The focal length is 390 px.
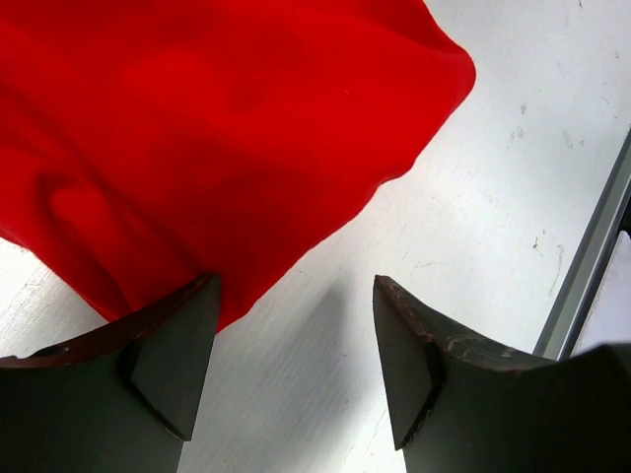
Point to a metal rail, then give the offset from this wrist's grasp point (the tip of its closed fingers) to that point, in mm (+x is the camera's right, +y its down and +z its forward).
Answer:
[592, 256], offset (215, -5, 133)

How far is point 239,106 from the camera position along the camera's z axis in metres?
0.144

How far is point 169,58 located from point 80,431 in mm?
120

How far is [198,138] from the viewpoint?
0.138 meters

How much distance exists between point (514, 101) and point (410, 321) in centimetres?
20.5

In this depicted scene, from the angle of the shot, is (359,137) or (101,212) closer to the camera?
(101,212)

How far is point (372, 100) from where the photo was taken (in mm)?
169

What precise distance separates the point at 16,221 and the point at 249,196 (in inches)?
2.94

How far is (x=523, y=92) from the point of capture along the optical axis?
0.792ft

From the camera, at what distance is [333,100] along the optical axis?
0.528ft

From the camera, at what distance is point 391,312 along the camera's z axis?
0.115 meters

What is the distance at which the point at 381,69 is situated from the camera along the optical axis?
171mm

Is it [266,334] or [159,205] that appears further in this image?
[266,334]

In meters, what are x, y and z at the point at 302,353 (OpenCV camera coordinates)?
(-0.003, 0.051, 0.176)

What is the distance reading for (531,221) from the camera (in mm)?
250

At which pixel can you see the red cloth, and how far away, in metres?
(227, 118), 0.142 metres

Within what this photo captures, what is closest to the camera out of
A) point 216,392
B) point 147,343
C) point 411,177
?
point 147,343

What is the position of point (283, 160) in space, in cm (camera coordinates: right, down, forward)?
(-0.9, -3.1, 15.0)

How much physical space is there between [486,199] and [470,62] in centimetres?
7.8
